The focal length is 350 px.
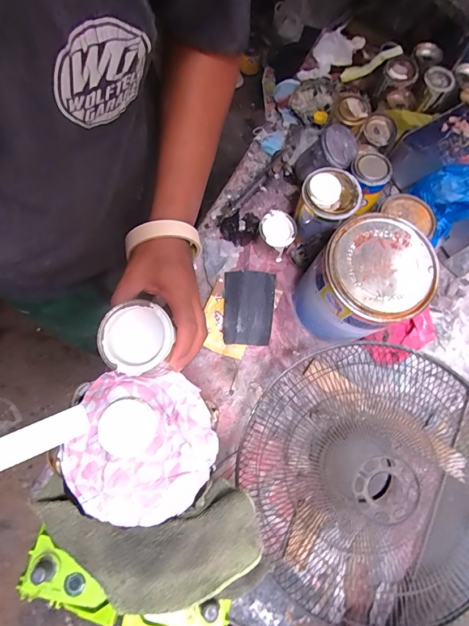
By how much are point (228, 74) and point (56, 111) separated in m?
0.213

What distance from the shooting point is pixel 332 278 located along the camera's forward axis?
0.486 metres

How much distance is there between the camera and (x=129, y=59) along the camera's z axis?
25.4 centimetres

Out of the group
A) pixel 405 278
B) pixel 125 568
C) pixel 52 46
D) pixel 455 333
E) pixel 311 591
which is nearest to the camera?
pixel 52 46

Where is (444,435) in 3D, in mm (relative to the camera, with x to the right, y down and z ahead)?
(360, 210, 601)

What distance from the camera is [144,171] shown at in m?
0.394

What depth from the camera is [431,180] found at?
0.630 metres

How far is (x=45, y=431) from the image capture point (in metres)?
0.290

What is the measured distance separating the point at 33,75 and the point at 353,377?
0.598m

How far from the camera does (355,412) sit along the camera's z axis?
0.626 metres

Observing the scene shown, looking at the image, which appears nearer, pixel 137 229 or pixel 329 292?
pixel 137 229

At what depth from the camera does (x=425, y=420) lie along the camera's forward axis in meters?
0.613

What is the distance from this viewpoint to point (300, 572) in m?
0.565

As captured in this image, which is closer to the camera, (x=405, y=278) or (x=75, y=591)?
(x=75, y=591)

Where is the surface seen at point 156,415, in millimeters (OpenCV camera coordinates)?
(-85, 111, 381)

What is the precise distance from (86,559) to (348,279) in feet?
1.499

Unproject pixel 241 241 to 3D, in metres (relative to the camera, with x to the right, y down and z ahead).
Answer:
(0.013, -0.147, 0.718)

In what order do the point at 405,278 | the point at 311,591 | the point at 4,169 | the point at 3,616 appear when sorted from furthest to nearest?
1. the point at 3,616
2. the point at 311,591
3. the point at 405,278
4. the point at 4,169

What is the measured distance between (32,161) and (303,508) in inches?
24.28

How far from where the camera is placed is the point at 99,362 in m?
1.261

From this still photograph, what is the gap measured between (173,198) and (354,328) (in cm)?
32.7

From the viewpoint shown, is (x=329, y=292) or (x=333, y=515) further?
(x=333, y=515)

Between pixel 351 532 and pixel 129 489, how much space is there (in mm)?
419
